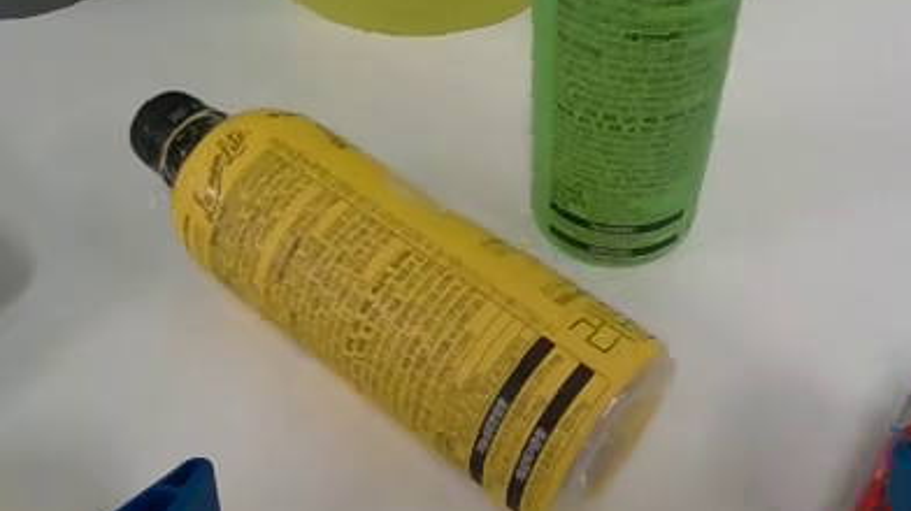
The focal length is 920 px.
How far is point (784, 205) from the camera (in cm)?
35.9
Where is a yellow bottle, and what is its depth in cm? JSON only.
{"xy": [500, 365], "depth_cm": 24.1}
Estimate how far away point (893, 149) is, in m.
0.38
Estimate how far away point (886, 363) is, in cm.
31.5
